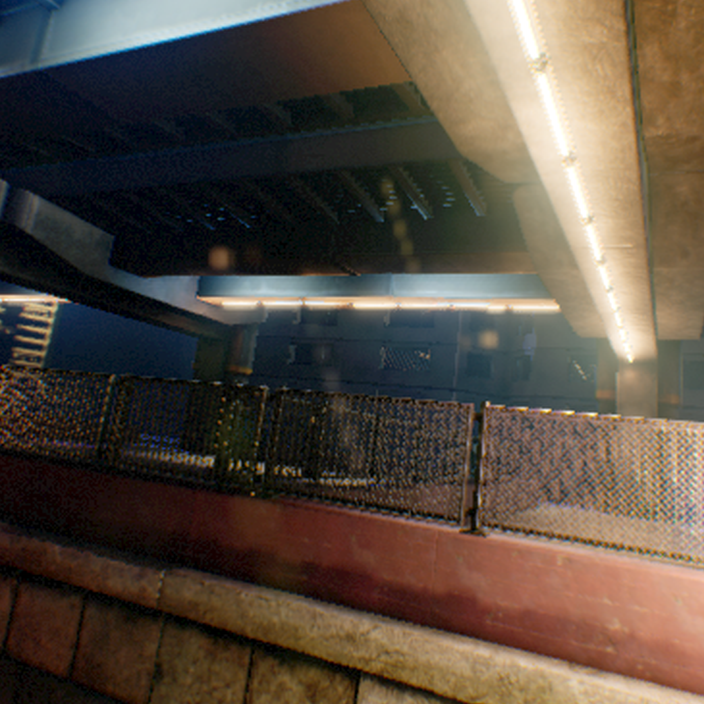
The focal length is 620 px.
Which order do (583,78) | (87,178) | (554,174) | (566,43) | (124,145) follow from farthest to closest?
(87,178) → (124,145) → (554,174) → (583,78) → (566,43)

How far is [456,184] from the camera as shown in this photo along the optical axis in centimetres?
1776

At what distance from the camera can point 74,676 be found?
7604 millimetres

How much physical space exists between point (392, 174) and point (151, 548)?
12.6 m

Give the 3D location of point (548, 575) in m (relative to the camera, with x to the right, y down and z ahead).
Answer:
(1.77, 1.98, 5.64)

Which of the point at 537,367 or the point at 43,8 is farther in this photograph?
the point at 537,367

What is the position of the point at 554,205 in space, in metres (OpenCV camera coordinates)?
(3.66, -2.67, 10.80)

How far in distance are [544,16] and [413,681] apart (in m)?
6.55

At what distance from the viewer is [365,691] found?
602 centimetres

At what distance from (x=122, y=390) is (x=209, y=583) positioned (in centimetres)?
301

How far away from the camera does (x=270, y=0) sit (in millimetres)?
8945

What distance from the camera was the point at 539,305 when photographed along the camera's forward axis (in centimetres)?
2402

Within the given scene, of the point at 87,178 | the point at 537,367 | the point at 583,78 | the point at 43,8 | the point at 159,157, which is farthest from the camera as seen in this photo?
the point at 537,367

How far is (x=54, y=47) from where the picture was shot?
440 inches

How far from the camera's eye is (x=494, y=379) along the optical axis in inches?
1625

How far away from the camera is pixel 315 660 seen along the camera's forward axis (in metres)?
6.28

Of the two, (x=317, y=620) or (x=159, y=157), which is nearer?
(x=317, y=620)

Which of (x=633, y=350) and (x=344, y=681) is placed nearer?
(x=344, y=681)

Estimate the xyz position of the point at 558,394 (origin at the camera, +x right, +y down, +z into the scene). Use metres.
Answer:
(12.55, 2.43, 37.21)

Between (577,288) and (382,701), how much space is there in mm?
14643

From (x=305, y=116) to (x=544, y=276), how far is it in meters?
7.95

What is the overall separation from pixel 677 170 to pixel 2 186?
2120 centimetres

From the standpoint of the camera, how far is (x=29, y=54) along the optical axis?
37.7 feet
